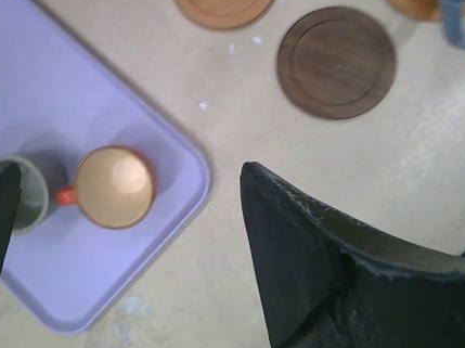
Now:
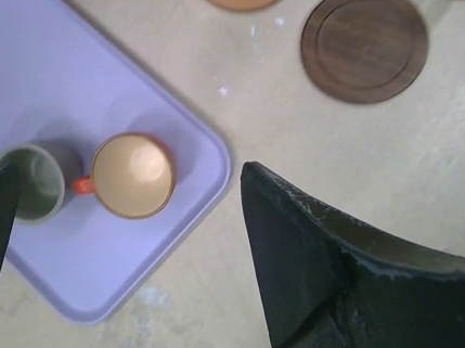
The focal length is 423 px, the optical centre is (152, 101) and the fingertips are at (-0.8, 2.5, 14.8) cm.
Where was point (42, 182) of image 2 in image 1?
[27, 193]
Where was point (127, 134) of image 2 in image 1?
[110, 147]
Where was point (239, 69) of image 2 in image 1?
[218, 85]
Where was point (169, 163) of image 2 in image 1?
[150, 175]
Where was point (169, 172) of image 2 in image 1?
[150, 184]
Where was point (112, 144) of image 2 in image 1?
[95, 157]
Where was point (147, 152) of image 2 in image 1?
[129, 164]
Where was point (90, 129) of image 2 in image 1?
[75, 142]
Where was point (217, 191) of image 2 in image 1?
[196, 202]
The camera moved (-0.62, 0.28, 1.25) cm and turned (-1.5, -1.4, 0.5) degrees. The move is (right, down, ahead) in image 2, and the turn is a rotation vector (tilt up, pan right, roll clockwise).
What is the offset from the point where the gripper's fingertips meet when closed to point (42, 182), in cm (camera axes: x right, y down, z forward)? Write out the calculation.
Match in image 1: (27, 193)
Lens distortion: small
Without the rotation = (27, 193) rotated by (1.5, 1.4, -0.5) degrees = (40, 182)
Disparity in x = 40 - 42 = -2 px, too small to triangulate
Depth by eye: about 38.4 cm
Right of the camera = (x - centre x) * depth / focal length = (42 - 152) * 38.4 / 423 = -10.0 cm
Down from the camera = (y - centre y) * depth / focal length = (182 - 101) * 38.4 / 423 = 7.4 cm
Offset = (right, down, depth) - fingertips = (-10.0, 7.4, 38.4) - (-0.8, 2.5, 14.8) = (-9.2, 4.9, 23.6) cm
Would the fingertips close on that exact spot? no
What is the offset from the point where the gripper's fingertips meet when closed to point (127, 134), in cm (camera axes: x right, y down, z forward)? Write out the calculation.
Match in image 1: (110, 147)
Lens distortion: small
Without the rotation = (110, 147) rotated by (1.5, 1.4, -0.5) degrees = (121, 136)
Disparity in x = 121 - 127 = -6 px, too small to triangulate
Depth by eye: about 31.3 cm
Right of the camera = (x - centre x) * depth / focal length = (127 - 152) * 31.3 / 423 = -1.8 cm
Down from the camera = (y - centre y) * depth / focal length = (134 - 101) * 31.3 / 423 = 2.4 cm
Offset = (right, down, depth) - fingertips = (-1.8, 2.4, 31.3) - (-0.8, 2.5, 14.8) = (-1.0, -0.1, 16.5) cm
Would the fingertips close on that exact spot? no
